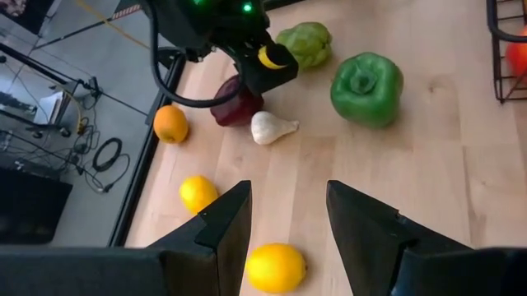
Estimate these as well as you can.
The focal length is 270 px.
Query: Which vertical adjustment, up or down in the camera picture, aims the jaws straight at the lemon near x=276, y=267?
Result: Down
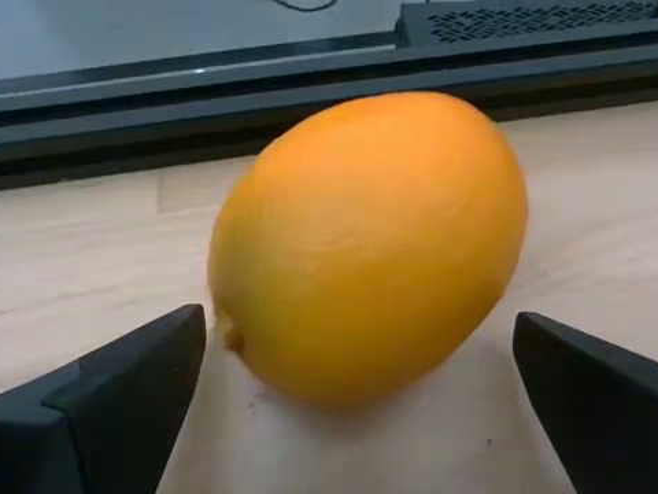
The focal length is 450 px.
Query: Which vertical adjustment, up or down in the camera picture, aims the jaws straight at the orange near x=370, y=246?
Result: Up
